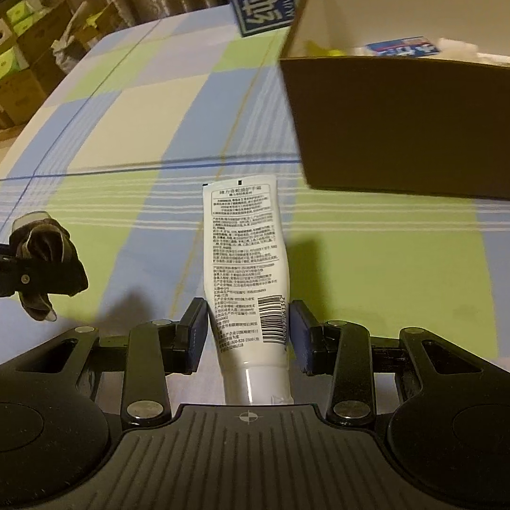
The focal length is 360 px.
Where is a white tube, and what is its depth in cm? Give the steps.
Location: (244, 249)
Edges: (205, 291), (288, 289)
Size in the image = sqrt((288 - 205)^2 + (291 - 289)^2) = 83 px
Actual size: about 3.5 cm
Distance from the camera = focal length * actual size / size in the image = 360 * 3.5 / 83 = 15.2 cm
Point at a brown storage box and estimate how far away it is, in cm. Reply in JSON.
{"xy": [378, 123], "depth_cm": 21.2}
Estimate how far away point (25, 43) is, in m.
0.922
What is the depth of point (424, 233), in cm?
23.5
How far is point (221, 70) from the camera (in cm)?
44.1
